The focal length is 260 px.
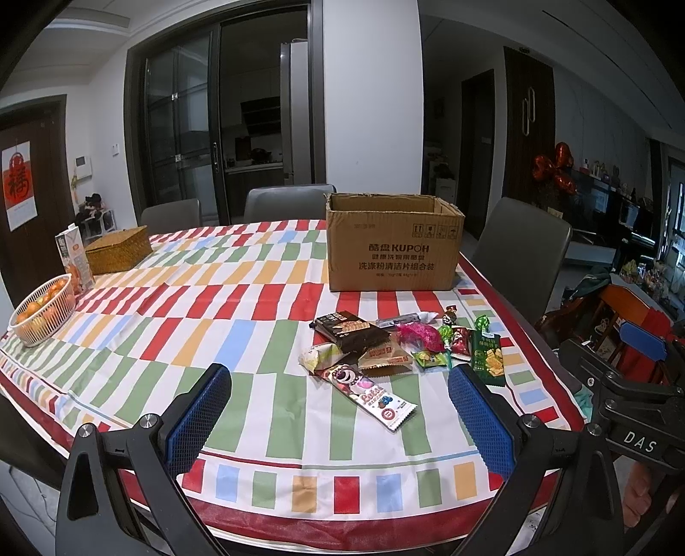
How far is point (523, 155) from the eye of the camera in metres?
1.861

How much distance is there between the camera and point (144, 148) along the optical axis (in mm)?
1399

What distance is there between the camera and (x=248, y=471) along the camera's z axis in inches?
7.67

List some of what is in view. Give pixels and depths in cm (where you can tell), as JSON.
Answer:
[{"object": "open cardboard box", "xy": [394, 249], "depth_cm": 42.4}, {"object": "green cracker bag", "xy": [486, 356], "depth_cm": 30.0}, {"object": "wicker box", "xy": [117, 250], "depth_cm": 56.3}, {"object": "magenta packet", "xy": [417, 335], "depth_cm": 32.9}, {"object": "dark chocolate packet", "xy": [349, 334], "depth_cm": 30.5}, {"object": "juice carton", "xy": [74, 261]}]

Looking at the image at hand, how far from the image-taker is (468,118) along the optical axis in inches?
103.67

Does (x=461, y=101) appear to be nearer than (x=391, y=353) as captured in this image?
No

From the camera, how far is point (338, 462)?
208 mm

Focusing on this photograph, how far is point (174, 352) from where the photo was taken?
0.334 meters

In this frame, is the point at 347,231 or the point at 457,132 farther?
the point at 457,132

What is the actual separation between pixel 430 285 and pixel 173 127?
6.629 ft

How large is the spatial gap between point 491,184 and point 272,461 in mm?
3051

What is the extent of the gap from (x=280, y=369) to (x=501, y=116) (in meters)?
2.941

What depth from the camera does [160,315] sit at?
1.349ft

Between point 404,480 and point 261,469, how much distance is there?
0.433ft

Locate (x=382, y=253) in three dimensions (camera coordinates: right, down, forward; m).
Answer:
(0.071, -0.062, 0.430)

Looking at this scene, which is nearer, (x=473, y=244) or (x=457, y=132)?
(x=473, y=244)

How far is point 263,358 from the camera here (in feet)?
1.092

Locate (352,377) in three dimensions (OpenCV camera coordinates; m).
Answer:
(0.015, 0.100, 0.291)
